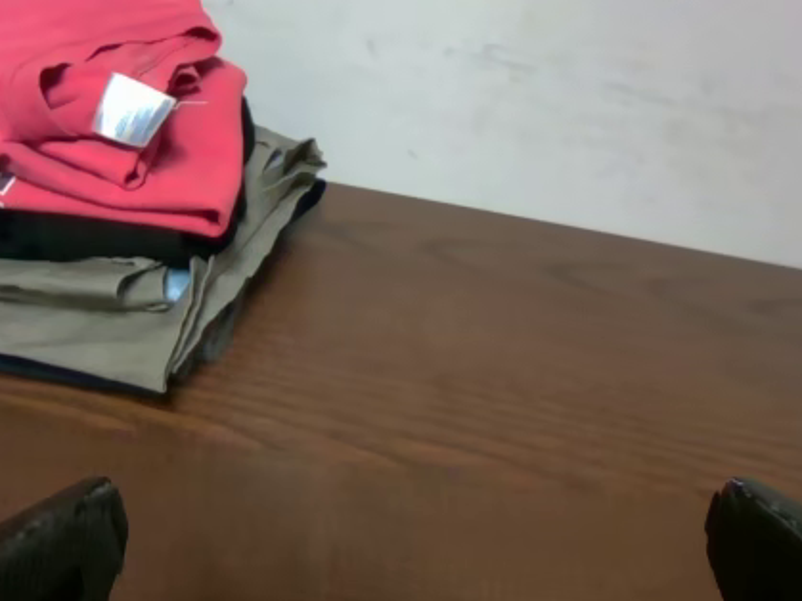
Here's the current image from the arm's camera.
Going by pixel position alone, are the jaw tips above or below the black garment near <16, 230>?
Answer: Below.
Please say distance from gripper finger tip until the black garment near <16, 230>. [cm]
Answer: ~33.4 cm.
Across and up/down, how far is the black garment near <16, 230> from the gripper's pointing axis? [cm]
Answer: Left by 22.2 cm, down by 4.6 cm.
